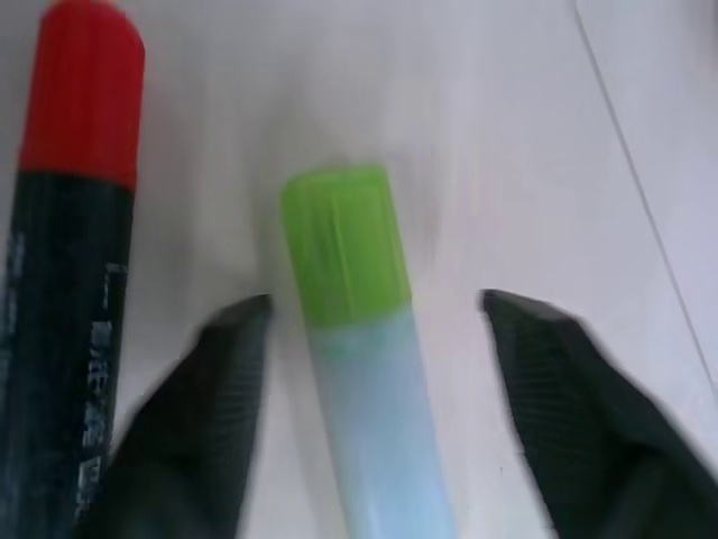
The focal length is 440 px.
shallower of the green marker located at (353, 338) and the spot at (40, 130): the spot at (40, 130)
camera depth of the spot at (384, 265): 0.104 m
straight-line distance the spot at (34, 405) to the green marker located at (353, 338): 0.061 m
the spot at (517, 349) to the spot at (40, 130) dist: 0.096 m
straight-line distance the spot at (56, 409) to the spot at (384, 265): 0.069 m
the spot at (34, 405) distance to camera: 0.074 m
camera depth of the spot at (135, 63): 0.087 m
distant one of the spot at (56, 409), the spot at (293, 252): the spot at (293, 252)
